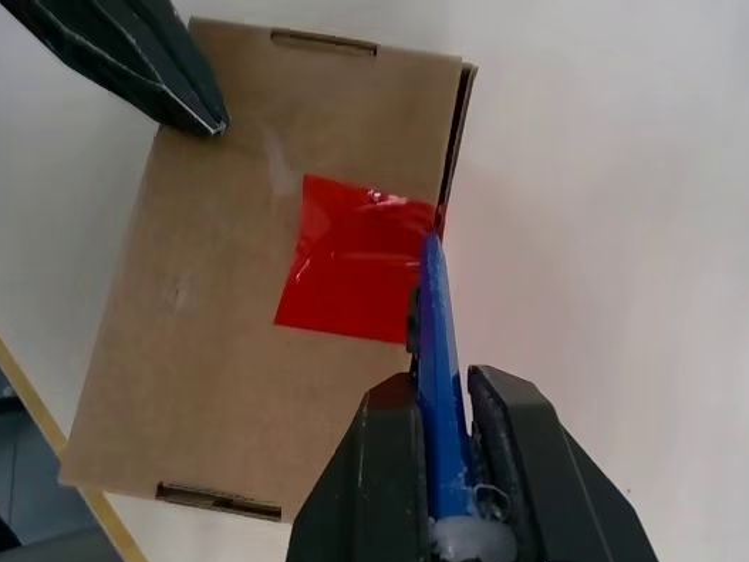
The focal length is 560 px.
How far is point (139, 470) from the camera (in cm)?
13.4
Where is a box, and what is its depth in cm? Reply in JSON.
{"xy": [213, 406], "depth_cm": 13.7}
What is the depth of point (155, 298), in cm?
14.2
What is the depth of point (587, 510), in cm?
6.2
